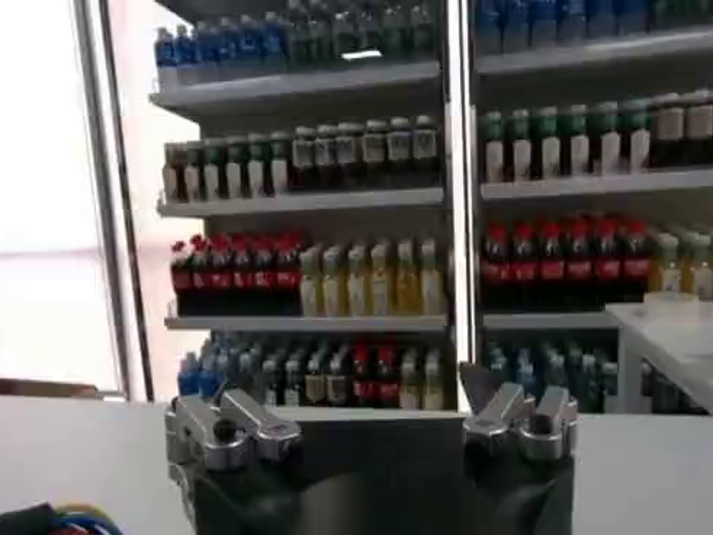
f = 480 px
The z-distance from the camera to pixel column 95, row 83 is 2.09 m.
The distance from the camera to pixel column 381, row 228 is 1.69 m.
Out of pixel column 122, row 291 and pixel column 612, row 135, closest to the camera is pixel column 612, row 135.
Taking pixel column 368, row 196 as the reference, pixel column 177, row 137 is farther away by 0.73 m.
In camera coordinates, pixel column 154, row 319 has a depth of 2.23 m.
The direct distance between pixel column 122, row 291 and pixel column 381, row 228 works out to 1.32 m.
